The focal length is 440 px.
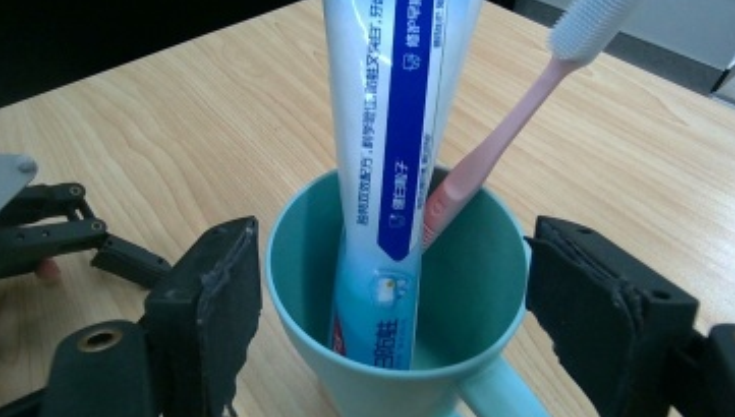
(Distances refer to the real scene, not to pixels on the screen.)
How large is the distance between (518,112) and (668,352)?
0.09 meters

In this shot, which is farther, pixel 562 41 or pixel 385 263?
pixel 385 263

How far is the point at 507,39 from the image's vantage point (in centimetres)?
42.4

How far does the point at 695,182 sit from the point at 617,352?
0.29 meters

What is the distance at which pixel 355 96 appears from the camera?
13.2 centimetres

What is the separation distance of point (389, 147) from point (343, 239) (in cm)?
3.9

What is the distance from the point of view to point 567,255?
8.8 centimetres

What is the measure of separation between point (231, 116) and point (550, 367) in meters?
0.29

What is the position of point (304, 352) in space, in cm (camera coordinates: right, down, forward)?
(-1.9, 4.4, 13.4)

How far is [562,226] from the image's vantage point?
95mm

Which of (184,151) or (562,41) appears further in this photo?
(184,151)

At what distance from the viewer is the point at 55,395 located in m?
0.05

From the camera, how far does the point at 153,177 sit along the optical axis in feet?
1.03

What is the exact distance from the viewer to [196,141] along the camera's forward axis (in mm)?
339

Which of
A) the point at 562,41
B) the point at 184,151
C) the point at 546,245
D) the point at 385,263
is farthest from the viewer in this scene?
the point at 184,151

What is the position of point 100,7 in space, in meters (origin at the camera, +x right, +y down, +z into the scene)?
(-0.365, -0.276, 0.600)

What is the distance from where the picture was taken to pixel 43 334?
23.4 cm

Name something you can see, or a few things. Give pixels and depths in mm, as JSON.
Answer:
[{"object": "teal mug", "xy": [465, 322], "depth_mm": 197}]
